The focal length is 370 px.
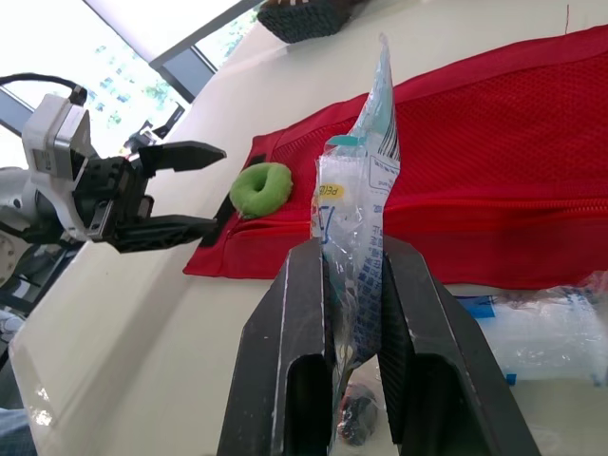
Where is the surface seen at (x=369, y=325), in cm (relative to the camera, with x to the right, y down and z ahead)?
(1.3, 2.0, 7.3)

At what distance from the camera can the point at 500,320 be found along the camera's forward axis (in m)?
0.157

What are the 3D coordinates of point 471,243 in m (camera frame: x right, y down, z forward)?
(0.086, 0.009, 0.192)

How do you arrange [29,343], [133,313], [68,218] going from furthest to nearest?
[29,343]
[133,313]
[68,218]

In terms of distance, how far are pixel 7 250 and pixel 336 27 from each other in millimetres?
446

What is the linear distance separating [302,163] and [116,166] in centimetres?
16.0

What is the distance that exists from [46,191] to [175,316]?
152 millimetres

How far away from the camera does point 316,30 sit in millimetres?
514

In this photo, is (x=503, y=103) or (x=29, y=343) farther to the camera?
(x=29, y=343)

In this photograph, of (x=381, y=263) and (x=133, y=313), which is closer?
(x=381, y=263)

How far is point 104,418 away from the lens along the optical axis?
0.328 m

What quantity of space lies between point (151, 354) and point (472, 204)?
301mm

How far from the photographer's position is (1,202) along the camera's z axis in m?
0.296

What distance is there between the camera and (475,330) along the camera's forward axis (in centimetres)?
6.4

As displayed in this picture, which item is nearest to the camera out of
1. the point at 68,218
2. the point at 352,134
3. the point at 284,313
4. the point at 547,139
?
the point at 284,313

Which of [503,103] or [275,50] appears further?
[275,50]

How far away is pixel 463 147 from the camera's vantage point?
0.238 metres

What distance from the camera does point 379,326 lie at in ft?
0.242

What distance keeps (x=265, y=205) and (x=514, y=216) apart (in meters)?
0.206

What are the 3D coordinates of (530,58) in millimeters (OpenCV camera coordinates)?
(149, -111, 243)

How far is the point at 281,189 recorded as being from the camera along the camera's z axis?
333 millimetres

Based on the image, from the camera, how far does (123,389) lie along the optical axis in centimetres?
33.7

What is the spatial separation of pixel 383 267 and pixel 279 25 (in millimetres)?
572
